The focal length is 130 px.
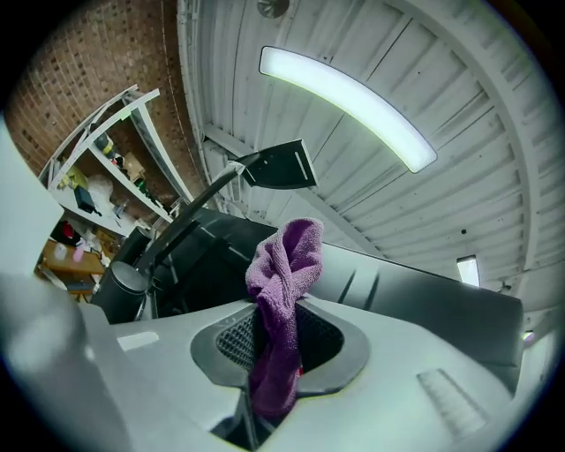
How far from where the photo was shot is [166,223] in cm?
220.9

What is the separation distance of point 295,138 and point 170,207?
240.3 cm

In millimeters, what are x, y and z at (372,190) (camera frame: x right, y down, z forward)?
(960, -403, 1236)

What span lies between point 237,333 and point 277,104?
1.631m

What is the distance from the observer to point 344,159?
1176 millimetres

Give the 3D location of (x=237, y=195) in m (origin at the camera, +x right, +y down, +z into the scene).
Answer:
(-0.936, -0.684, 2.686)

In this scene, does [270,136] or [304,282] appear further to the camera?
[270,136]

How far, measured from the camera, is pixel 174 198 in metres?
2.034

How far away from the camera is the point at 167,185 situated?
5.690 ft

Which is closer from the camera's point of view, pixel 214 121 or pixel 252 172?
pixel 252 172

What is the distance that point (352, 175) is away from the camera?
1.259 metres

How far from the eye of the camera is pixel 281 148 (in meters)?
0.252

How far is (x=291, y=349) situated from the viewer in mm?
76

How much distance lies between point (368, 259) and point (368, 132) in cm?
121.7

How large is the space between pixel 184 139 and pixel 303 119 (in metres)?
1.726

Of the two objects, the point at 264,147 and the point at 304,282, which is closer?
the point at 304,282

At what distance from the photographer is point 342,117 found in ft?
2.877
